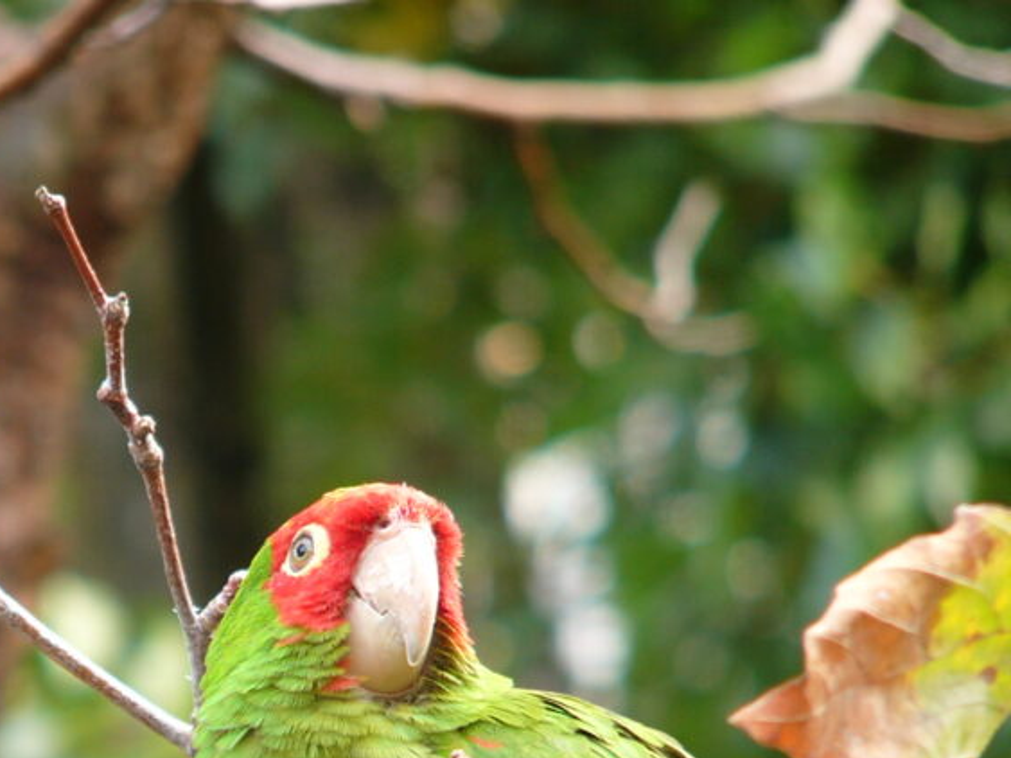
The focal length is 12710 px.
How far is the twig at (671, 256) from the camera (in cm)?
350.0
